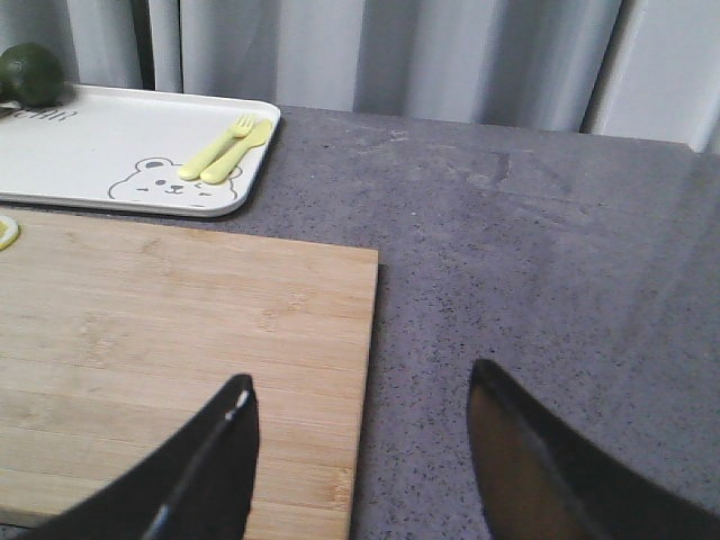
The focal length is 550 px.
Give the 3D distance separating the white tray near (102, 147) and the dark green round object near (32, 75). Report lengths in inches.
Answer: 5.2
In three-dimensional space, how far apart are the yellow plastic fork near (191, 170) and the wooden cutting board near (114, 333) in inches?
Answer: 9.2
